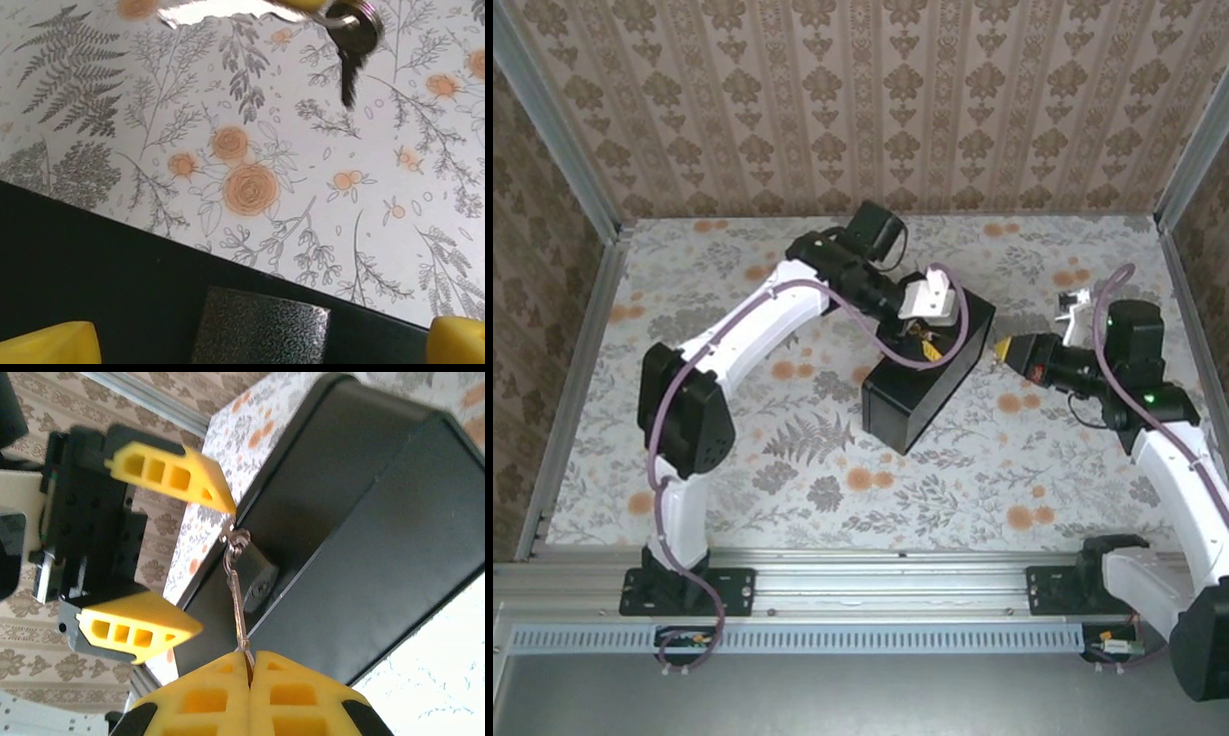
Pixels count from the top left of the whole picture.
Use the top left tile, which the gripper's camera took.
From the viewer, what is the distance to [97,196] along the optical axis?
1.155ft

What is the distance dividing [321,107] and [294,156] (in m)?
0.045

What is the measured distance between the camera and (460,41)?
35.3 centimetres

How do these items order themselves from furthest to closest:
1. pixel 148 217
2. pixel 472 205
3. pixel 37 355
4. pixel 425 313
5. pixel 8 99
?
pixel 8 99, pixel 148 217, pixel 472 205, pixel 425 313, pixel 37 355

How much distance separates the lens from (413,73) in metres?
0.348

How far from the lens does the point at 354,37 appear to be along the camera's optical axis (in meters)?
0.116

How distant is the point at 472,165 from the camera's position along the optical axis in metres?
0.312

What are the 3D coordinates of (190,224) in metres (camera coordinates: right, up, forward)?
(-0.037, -0.030, 0.330)

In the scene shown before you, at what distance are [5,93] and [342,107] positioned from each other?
290 millimetres

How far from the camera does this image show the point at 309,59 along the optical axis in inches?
14.50

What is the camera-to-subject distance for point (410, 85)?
1.131 ft

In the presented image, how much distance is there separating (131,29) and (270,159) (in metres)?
0.185

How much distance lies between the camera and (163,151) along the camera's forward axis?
0.357m

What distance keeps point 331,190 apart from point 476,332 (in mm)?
244

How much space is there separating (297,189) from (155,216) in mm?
103

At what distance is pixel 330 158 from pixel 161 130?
133mm

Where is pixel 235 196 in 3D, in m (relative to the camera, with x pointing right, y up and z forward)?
(-0.005, -0.010, 0.333)

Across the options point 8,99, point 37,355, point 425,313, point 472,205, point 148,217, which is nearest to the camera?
point 37,355

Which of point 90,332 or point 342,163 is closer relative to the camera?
point 90,332

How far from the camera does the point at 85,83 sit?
0.397 metres

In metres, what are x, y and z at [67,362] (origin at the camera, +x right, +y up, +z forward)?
(-0.030, -0.031, 0.081)

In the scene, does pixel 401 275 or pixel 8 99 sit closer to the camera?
pixel 401 275

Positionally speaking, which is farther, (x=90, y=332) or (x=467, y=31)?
(x=467, y=31)
